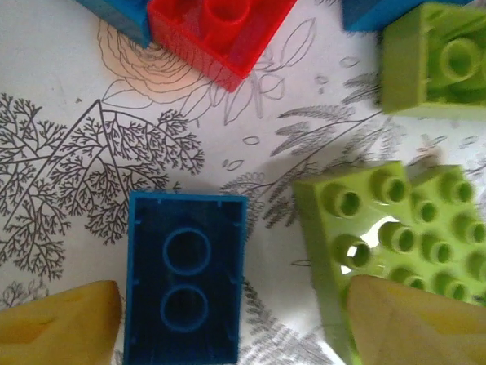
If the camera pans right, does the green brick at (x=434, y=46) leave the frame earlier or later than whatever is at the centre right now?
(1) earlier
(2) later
2
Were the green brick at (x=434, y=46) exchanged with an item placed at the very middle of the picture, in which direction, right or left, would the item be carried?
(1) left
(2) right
2
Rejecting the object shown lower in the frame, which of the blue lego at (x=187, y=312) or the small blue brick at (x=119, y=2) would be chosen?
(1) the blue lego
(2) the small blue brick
2
